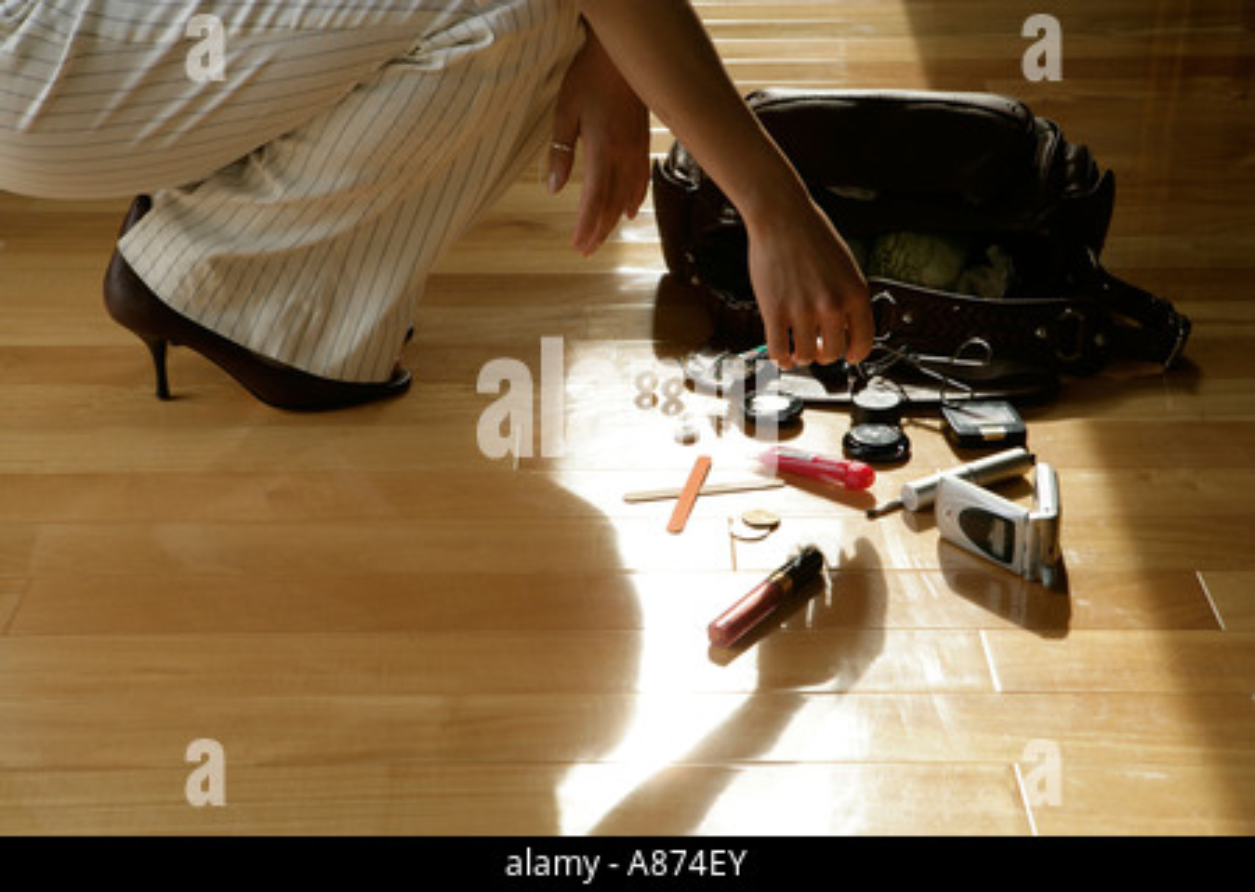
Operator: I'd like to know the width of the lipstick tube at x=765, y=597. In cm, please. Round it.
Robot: about 2 cm
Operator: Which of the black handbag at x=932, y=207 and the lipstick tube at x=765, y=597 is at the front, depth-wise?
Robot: the lipstick tube
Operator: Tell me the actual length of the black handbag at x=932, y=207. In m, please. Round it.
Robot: about 0.43 m
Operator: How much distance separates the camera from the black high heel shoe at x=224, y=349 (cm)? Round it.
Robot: about 182 cm
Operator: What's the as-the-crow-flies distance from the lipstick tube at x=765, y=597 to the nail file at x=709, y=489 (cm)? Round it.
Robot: about 16 cm
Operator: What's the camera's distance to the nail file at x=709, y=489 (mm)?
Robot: about 1755 mm
